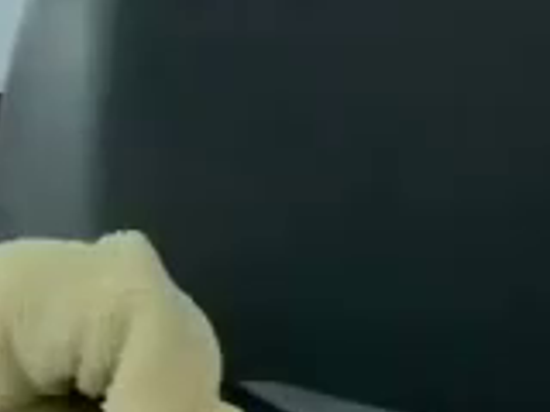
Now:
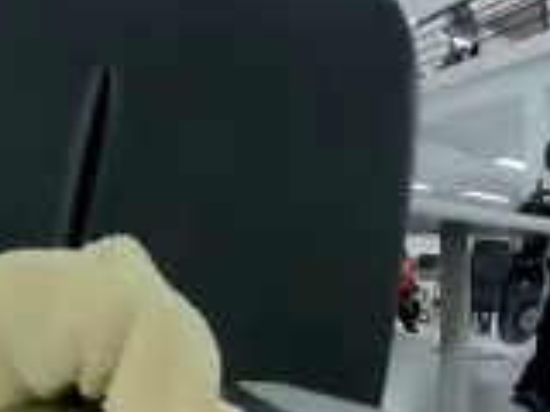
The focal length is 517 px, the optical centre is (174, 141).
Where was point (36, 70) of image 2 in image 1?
out of view
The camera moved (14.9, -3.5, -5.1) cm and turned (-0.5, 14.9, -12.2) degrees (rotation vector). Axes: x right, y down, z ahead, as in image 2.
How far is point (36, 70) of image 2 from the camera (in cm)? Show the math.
Match in image 1: out of view, so can't triangulate
Estimated depth ≈ 21.4 cm
